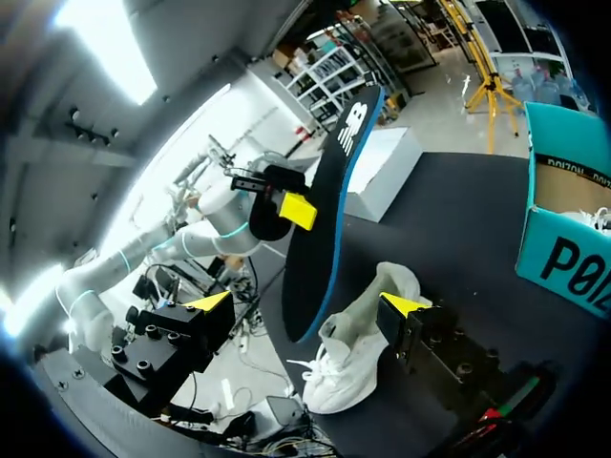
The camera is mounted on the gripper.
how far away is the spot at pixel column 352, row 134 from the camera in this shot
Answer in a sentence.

In this image, the depth of the spot at pixel column 352, row 134 is roughly 0.152 m.

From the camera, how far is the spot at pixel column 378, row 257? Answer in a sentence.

Along the camera's viewing axis, the spot at pixel column 378, row 257 is 0.423 m out.

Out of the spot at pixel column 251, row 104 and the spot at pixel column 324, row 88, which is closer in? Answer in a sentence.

Looking at the spot at pixel column 251, row 104 and the spot at pixel column 324, row 88, the camera sits closer to the spot at pixel column 324, row 88.

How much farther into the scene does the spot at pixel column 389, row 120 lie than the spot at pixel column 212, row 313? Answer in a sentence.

The difference in camera distance, the spot at pixel column 389, row 120 minus the spot at pixel column 212, row 313, is 2.578 m.

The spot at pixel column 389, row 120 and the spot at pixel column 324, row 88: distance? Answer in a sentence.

The 3D distance between the spot at pixel column 389, row 120 and the spot at pixel column 324, row 88 comes to 1.738 m.

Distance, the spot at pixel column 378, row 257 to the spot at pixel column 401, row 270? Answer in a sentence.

The 3D distance between the spot at pixel column 378, row 257 and the spot at pixel column 401, row 270 comes to 0.162 m.

